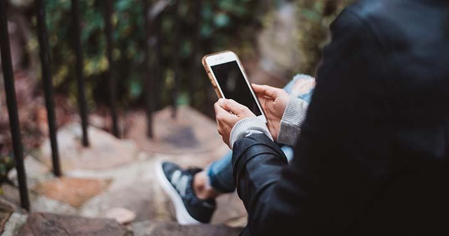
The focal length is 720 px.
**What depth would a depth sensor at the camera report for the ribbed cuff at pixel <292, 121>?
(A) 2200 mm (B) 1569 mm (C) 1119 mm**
(C)

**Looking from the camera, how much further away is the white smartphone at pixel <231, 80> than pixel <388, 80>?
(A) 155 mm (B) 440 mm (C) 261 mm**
(C)

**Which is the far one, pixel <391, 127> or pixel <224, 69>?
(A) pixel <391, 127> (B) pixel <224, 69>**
(B)

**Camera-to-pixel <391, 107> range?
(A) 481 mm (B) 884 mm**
(B)

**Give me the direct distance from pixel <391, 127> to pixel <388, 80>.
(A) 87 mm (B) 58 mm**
(B)

